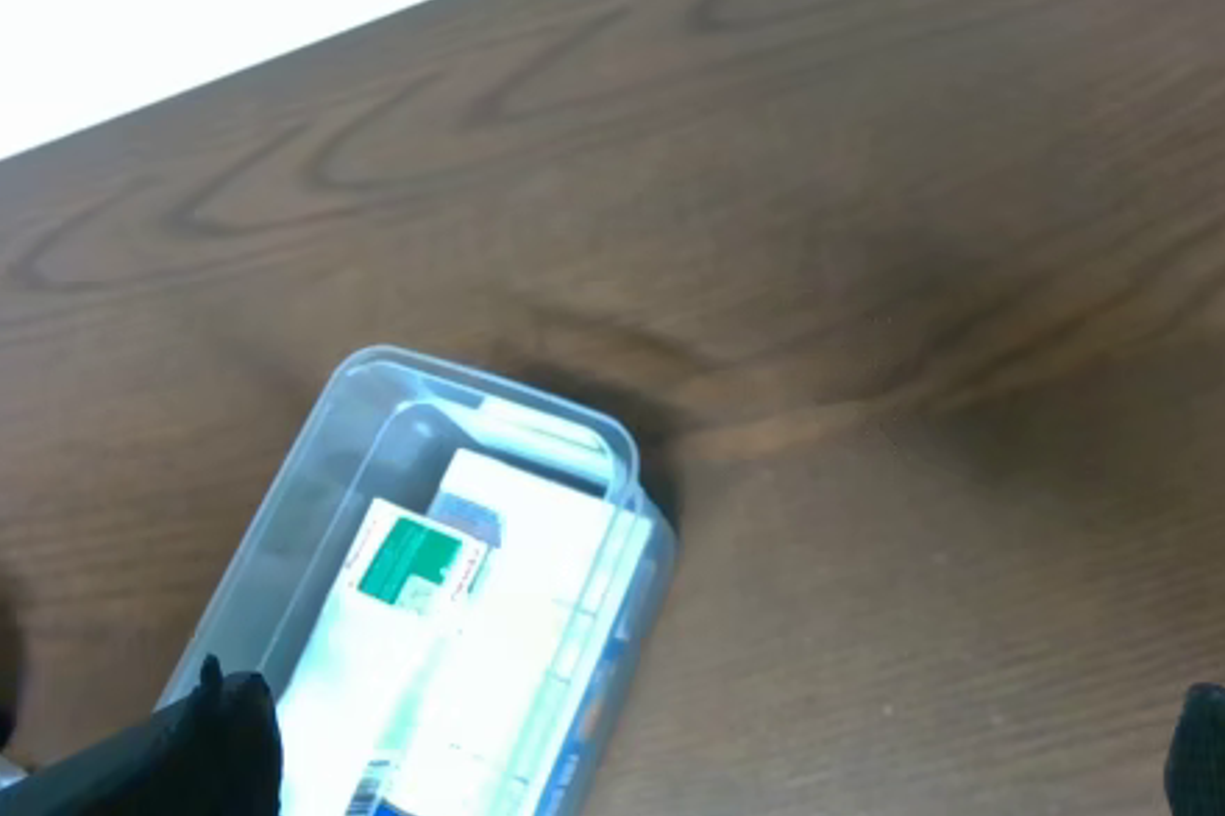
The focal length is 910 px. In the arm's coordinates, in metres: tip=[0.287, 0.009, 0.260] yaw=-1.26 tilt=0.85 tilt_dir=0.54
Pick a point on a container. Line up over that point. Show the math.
Container: at (416, 416)
Going straight down, the gripper lands at: (903, 787)
Gap right in the picture ≈ -0.205 m
Gap up in the picture ≈ 0.154 m
Picture right, in the arm's axes = (cos(yaw), sin(yaw)) = (cos(-1.26), sin(-1.26)) = (0.306, -0.952)
Picture up, in the arm's axes = (-sin(yaw), cos(yaw)) = (0.952, 0.306)
Move = gap right × picture right + gap up × picture up = -0.205 × (0.306, -0.952) + 0.154 × (0.952, 0.306) = (0.084, 0.242) m
New position = tip + move = (0.287, 0.009) + (0.084, 0.242) = (0.371, 0.251) m
Length of the move = √(0.084² + 0.242²) = 0.256 m
Lined up before the move (within 0.02 m)? 0.256 ≥ 0.02, so no
